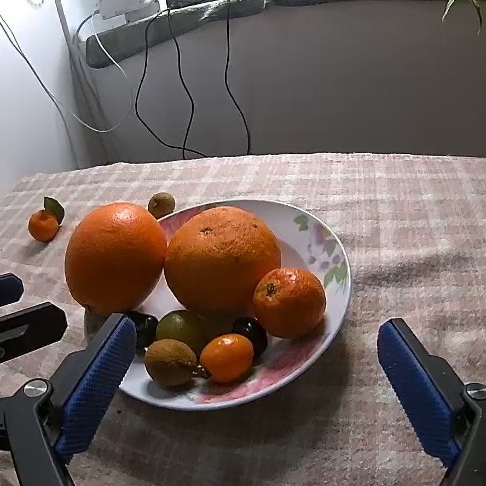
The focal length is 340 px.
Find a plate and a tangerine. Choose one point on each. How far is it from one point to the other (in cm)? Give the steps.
Plate: at (307, 244), depth ≈ 23.7 cm
Tangerine: at (219, 254), depth ≈ 19.0 cm
Gap across the image ≈ 5.8 cm
Depth gap = 23.7 - 19.0 = 4.7 cm
Total distance = √(gap across the image² + depth gap²) = √(5.8² + 4.7²) = 7.5 cm
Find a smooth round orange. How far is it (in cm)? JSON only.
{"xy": [116, 249], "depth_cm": 18.4}
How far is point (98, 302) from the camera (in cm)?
18.3
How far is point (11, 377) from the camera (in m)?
0.200
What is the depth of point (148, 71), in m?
0.620
